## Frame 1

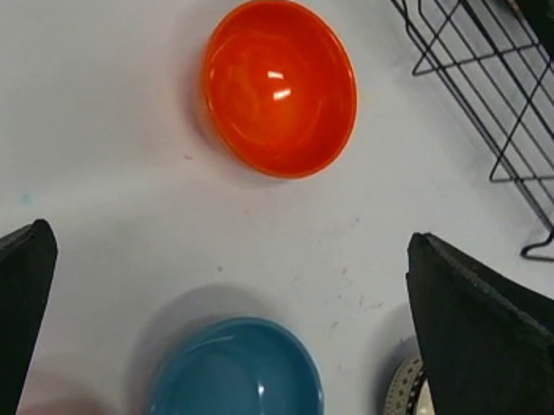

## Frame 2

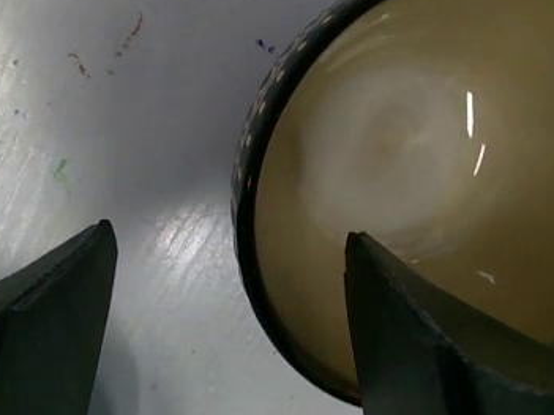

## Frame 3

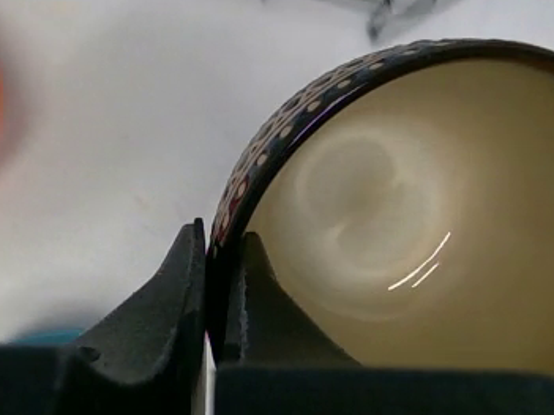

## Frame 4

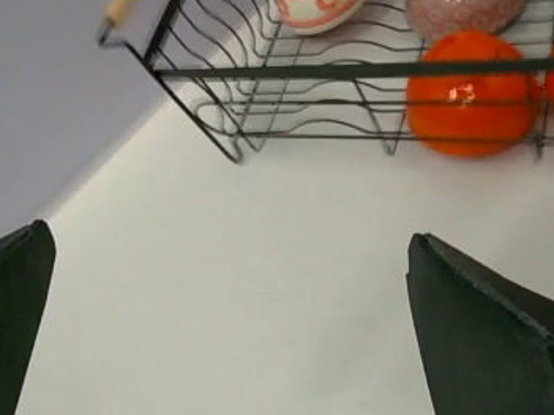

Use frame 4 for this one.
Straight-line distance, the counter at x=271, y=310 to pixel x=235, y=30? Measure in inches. The vector from the counter at x=271, y=310 to pixel x=235, y=30 has a length of 14.5 inches.
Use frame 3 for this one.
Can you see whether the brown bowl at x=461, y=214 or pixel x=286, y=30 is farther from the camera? Between the brown bowl at x=461, y=214 and pixel x=286, y=30, the more distant from the lens is pixel x=286, y=30.
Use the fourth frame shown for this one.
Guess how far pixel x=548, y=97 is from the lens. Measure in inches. Pixel x=548, y=97 has a depth from the camera of 18.7 inches.
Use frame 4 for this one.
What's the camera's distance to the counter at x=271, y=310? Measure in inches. The counter at x=271, y=310 is at a depth of 20.7 inches.
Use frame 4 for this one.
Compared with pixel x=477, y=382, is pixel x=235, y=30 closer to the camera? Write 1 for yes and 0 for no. 0
